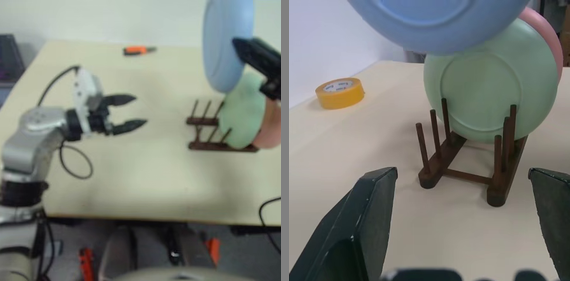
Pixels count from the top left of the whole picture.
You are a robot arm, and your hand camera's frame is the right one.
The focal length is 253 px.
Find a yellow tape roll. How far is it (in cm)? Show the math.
Position in the image: (340, 92)
Opposite edges: (317, 99), (363, 88)
Size in the image = sqrt((363 - 317)^2 + (99 - 88)^2) = 47 px
Actual size ≈ 10.2 cm
Distance = focal length * actual size / size in the image = 253 * 10.2 / 47 = 54.9 cm
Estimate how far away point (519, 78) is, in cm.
27.7
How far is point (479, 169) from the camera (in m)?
0.351
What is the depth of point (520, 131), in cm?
32.1
